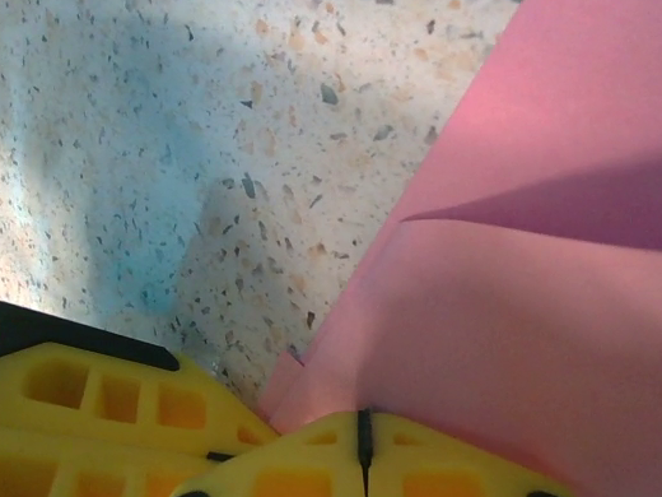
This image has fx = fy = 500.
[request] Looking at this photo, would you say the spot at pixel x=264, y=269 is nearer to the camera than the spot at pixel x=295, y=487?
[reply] No
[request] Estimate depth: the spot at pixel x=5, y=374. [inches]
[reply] 3.5 inches
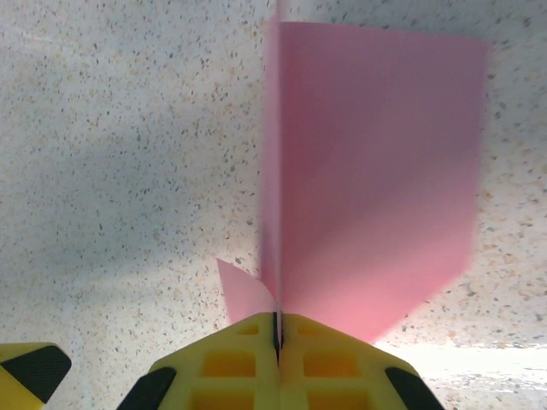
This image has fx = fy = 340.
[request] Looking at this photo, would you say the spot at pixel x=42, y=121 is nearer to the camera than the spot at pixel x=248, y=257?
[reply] No
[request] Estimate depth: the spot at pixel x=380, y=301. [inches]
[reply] 6.8 inches
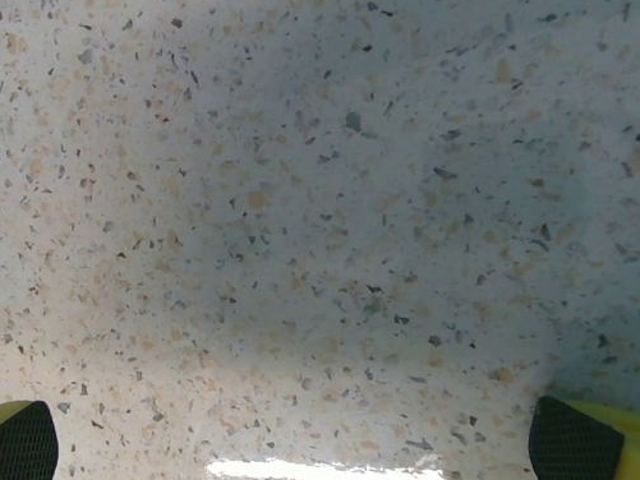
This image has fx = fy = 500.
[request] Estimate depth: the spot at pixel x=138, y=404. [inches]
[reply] 5.0 inches
